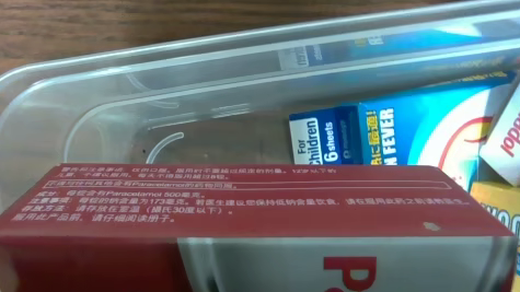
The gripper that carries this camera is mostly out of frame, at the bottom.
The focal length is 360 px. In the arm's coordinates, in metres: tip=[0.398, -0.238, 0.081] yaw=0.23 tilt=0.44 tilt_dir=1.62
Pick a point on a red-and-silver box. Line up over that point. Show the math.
Red-and-silver box: pixel (247, 271)
Going straight down, the gripper lands at: (235, 288)
Error right in the picture ≈ -0.001 m
Error up in the picture ≈ 0.017 m
Picture right, in the arm's axes = (cos(yaw), sin(yaw)) = (cos(0.23), sin(0.23)) = (0.974, 0.228)
Picture up, in the arm's axes = (-sin(yaw), cos(yaw)) = (-0.228, 0.974)
Move = error right × picture right + error up × picture up = -0.001 × (0.974, 0.228) + 0.017 × (-0.228, 0.974) = (-0.005, 0.016) m
Goal = tip + move = (0.398, -0.238) + (-0.005, 0.016) = (0.393, -0.222) m
Length of the move = √((-0.005)² + 0.016²) = 0.017 m
Lined up before the move (within 0.02 m)? 0.017 < 0.02, so yes
